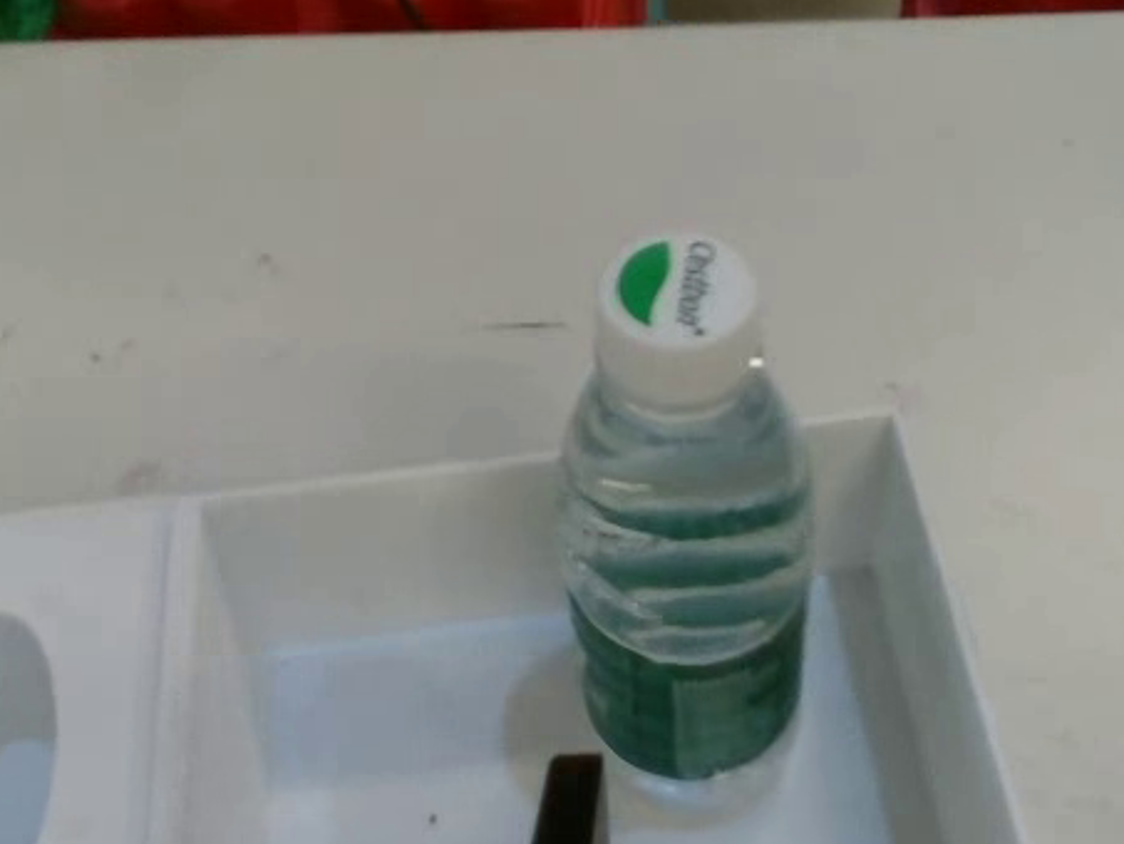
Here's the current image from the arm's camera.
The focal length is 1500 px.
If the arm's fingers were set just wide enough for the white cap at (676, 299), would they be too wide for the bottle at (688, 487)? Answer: no
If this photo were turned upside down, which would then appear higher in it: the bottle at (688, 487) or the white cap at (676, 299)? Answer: the bottle
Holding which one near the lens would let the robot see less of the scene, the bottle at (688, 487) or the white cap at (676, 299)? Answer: the bottle
